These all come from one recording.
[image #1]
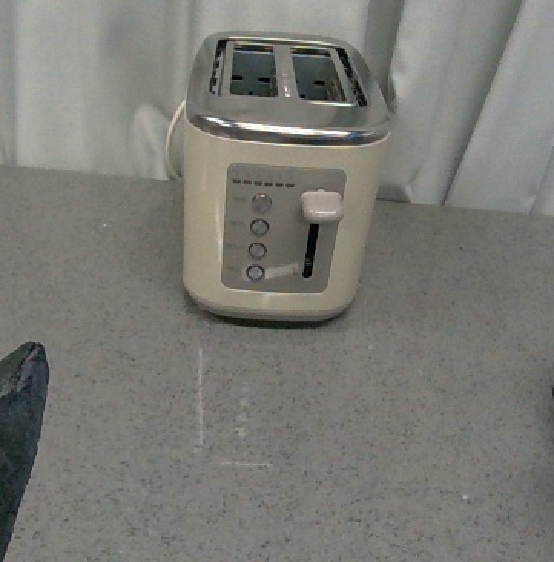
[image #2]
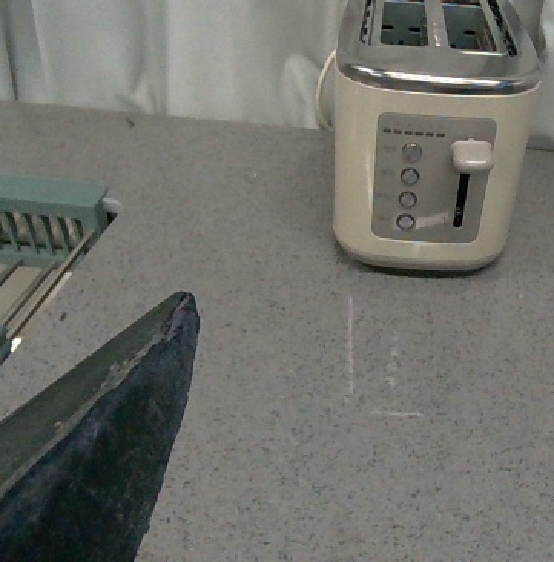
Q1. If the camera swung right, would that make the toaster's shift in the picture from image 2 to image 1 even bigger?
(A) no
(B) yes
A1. (B)

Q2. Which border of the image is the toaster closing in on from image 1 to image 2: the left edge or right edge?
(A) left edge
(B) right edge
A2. (B)

